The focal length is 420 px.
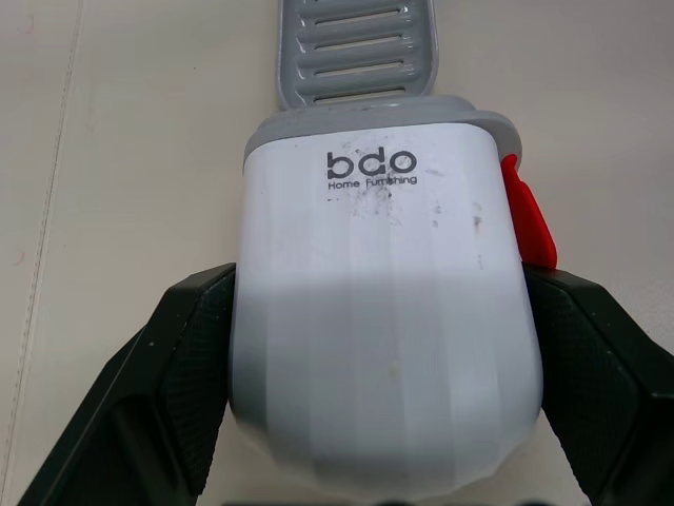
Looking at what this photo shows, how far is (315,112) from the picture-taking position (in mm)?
95

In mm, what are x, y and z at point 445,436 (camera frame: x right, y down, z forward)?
(17, 31, 66)

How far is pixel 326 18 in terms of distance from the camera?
14.5 cm

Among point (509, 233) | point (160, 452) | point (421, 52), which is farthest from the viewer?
point (421, 52)

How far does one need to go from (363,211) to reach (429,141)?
0.022m

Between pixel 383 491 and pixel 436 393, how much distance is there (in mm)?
19

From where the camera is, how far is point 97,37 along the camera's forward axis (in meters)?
0.187

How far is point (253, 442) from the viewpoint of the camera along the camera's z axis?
76 mm

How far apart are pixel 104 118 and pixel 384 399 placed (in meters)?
0.169

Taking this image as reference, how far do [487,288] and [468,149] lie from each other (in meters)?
0.031

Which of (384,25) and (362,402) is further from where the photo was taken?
(384,25)

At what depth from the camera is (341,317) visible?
0.074 metres

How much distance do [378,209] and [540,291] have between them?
35mm

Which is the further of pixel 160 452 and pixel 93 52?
pixel 93 52

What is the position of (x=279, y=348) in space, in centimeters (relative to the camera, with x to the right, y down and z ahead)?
(-1.1, 1.8, 7.4)

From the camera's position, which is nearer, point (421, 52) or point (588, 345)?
point (588, 345)

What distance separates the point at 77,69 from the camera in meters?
0.184

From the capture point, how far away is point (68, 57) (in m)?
0.188

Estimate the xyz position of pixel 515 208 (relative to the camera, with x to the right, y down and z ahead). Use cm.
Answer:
(4.0, -0.9, 9.3)

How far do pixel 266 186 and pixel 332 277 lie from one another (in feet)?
0.088

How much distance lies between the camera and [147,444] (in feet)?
0.198

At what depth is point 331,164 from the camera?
88 millimetres

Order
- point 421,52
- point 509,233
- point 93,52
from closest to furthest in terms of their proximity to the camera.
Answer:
1. point 509,233
2. point 421,52
3. point 93,52
